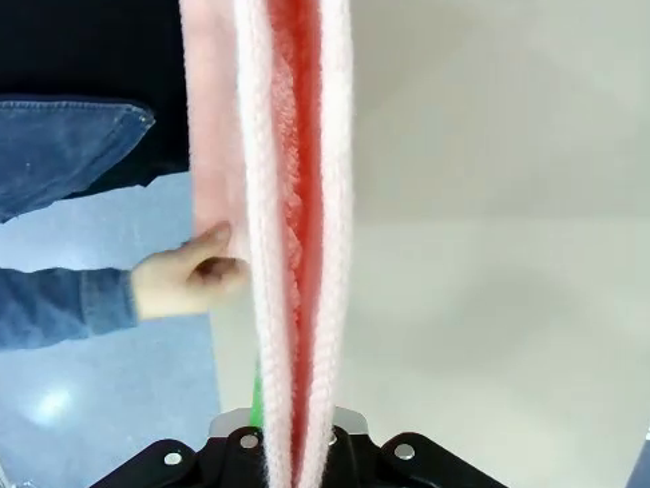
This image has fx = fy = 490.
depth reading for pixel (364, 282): 55.4 cm
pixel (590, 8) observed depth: 39.5 cm
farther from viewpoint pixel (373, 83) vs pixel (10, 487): pixel (10, 487)
